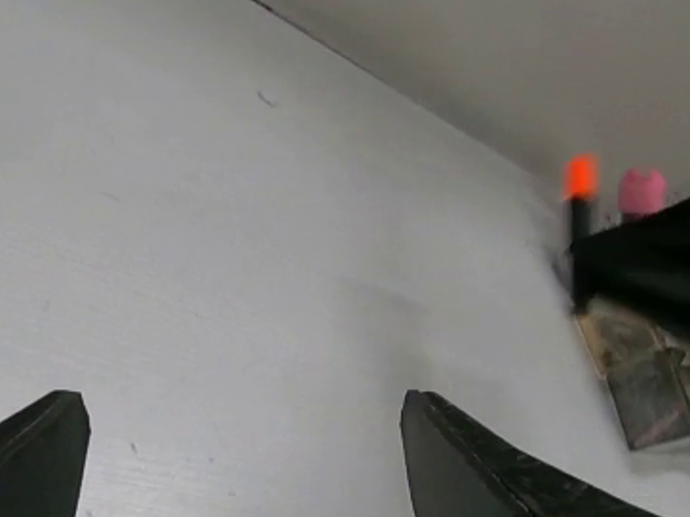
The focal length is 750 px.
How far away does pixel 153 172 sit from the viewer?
1.442 feet

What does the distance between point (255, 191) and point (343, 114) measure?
0.17 meters

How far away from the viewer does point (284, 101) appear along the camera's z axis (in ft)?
1.91

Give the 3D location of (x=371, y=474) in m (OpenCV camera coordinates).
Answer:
(0.015, 0.126, 0.430)

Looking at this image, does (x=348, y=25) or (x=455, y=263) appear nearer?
(x=455, y=263)

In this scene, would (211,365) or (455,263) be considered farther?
(455,263)

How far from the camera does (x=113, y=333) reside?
35.7cm

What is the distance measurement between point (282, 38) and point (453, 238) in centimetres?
22.1

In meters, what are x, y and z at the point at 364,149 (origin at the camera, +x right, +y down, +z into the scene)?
(0.014, -0.089, 0.628)

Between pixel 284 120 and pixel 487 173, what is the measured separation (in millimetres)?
277

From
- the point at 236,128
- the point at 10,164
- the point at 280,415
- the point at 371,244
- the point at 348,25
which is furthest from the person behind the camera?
the point at 348,25

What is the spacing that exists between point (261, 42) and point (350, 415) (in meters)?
0.32

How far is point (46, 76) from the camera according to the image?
0.42 meters

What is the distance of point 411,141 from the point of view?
2.282 feet

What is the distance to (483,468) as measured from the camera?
101mm

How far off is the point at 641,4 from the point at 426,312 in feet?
1.23

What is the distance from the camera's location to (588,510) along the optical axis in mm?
87

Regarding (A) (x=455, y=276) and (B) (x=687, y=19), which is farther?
(B) (x=687, y=19)

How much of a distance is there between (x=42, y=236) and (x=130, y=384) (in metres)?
0.09

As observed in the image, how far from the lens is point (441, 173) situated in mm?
705

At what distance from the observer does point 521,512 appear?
0.283 feet

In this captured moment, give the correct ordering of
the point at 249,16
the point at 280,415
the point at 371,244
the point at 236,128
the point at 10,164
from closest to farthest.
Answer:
1. the point at 10,164
2. the point at 280,415
3. the point at 236,128
4. the point at 371,244
5. the point at 249,16

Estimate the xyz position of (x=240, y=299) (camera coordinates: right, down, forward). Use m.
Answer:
(-0.062, 0.024, 0.434)
